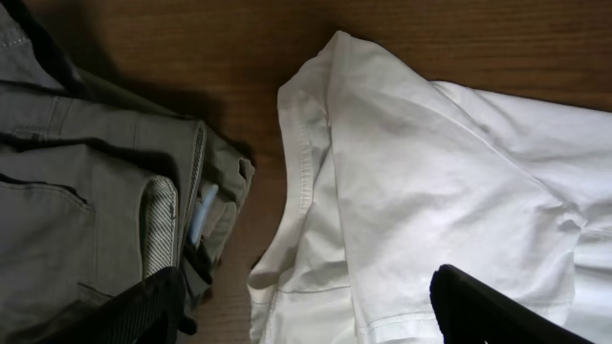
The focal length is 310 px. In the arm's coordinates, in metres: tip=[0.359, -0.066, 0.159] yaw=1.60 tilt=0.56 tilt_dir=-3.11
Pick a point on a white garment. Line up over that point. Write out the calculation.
White garment: pixel (447, 173)
Going straight down, the gripper lands at: (307, 232)
Offset right in the picture ≈ 0.113 m
Offset up in the picture ≈ 0.050 m
Picture right, in the arm's axes = (cos(yaw), sin(yaw)) = (cos(1.60), sin(1.60)) = (-0.029, 1.000)
Picture up, in the arm's axes = (-sin(yaw), cos(yaw)) = (-1.000, -0.029)
Move = offset right * picture right + offset up * picture up = 0.113 * (-0.029, 1.000) + 0.050 * (-1.000, -0.029) = (-0.053, 0.112) m
Goal = tip + move = (0.359, -0.066) + (-0.053, 0.112) = (0.306, 0.046) m
Distance to move = sqrt((-0.053)^2 + 0.112^2) = 0.124 m
Lined up before moving (within 0.02 m)? 0.124 >= 0.02, so no
